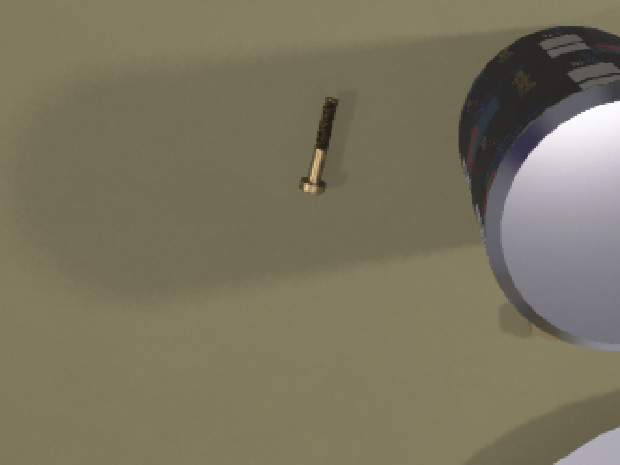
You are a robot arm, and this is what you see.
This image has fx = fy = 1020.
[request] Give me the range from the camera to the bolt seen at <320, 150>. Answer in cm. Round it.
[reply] 37 centimeters
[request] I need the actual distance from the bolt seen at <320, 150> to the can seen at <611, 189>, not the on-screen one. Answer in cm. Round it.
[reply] 13 centimeters
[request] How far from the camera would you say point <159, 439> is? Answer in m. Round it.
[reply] 0.42 meters
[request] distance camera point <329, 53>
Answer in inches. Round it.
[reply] 14 inches
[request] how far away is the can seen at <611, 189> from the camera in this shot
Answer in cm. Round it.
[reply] 26 centimeters
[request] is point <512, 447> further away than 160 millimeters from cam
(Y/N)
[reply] Y
